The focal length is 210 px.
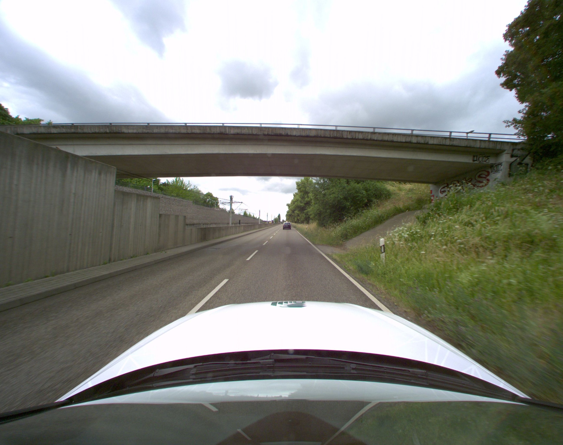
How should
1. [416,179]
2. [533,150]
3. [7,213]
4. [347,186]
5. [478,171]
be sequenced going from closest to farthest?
[7,213]
[533,150]
[478,171]
[416,179]
[347,186]

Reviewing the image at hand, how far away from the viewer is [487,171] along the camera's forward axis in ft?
36.3

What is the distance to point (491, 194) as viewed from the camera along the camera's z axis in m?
7.26

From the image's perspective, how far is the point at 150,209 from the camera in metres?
9.33

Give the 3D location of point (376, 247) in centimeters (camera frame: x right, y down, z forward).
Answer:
(315, 90, 729)

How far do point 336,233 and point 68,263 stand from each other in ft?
48.3

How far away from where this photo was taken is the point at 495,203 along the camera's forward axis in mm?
6737

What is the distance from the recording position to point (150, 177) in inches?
594

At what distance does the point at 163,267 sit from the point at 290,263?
448 cm

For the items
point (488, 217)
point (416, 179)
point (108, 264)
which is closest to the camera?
point (488, 217)

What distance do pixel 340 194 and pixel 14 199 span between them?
18.6 meters

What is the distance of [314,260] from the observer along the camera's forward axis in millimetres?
8346

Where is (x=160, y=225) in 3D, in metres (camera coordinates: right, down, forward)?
(-6.02, 0.20, 10.15)

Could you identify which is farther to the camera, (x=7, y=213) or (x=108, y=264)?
(x=108, y=264)

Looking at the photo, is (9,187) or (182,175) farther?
(182,175)

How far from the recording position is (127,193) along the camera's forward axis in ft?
26.2

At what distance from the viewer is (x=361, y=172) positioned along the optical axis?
13725mm

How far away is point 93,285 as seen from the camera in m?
5.20

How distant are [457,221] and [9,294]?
11.5 m

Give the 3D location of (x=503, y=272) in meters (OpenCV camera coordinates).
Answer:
(3.96, 0.91, 3.82)

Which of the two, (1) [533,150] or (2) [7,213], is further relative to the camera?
(1) [533,150]

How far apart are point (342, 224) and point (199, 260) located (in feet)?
44.7

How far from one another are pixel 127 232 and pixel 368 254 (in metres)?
8.89
